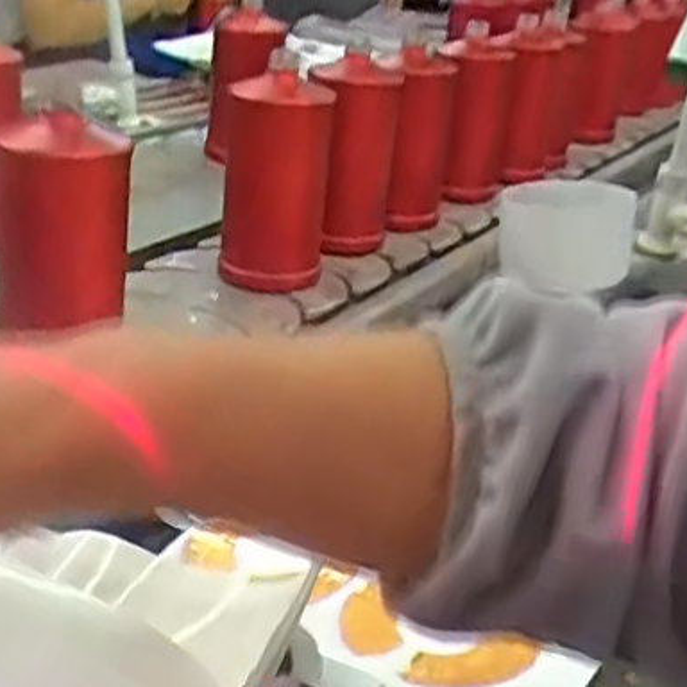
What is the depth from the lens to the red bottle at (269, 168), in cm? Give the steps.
Edges: (284, 70), (266, 292)
Physical size across the view ≈ 19.1 cm
Size in pixels = √((284 - 266)² + (292 - 70)²) = 223 px
Focal length ≈ 1030 px
Depth = focal length × physical size / size in pixels = 1030 × 19.1 / 223 = 88.2 cm
